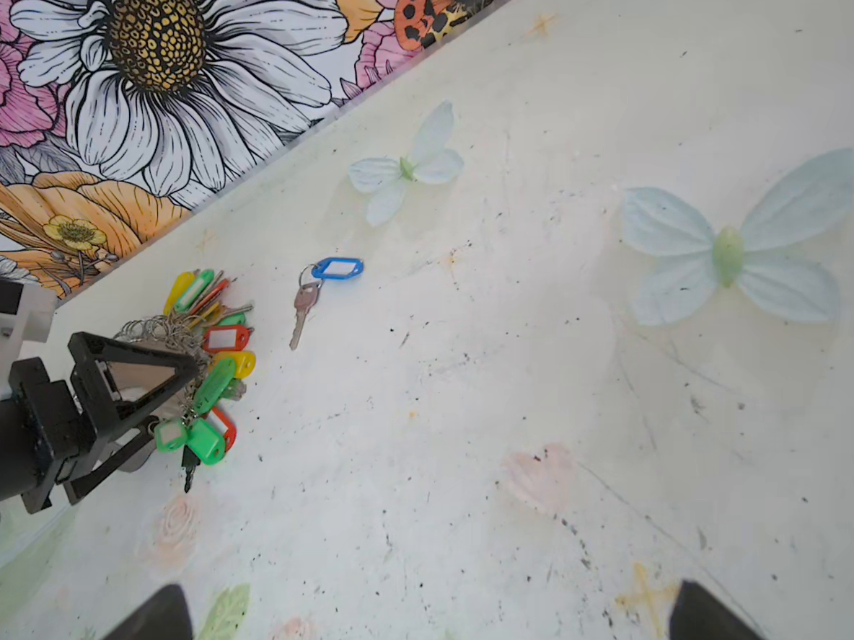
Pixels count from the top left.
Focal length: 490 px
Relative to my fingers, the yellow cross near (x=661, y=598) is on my right.
